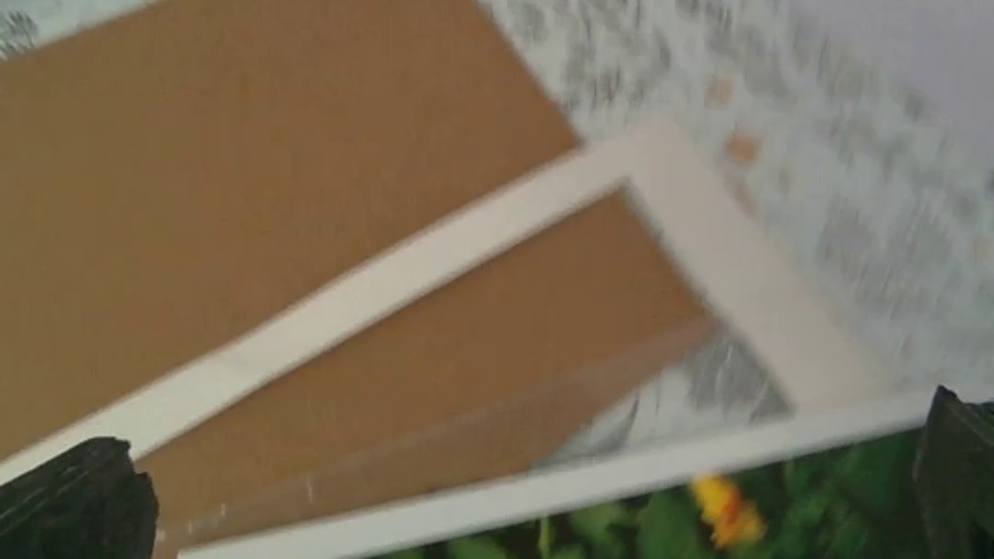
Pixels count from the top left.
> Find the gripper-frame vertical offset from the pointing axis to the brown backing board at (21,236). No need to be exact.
down 10 cm
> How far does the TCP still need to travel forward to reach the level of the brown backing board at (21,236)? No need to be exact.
24 cm
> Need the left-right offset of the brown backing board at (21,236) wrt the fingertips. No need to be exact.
left 23 cm
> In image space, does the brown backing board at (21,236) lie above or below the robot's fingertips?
above
